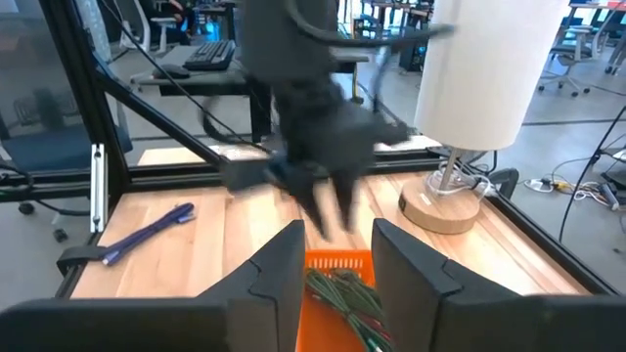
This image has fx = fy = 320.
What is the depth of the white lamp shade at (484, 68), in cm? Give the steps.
Actual size ≈ 14.9 cm
Endpoints: (426, 58), (538, 78)
Size in pixels = √((538 - 426)² + (78 - 58)²) = 114 px
Distance from the camera = focal length × actual size / size in pixels = 320 × 14.9 / 114 = 41.8 cm
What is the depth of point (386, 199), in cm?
63.4
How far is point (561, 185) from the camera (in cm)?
232.7
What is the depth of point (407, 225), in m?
0.570
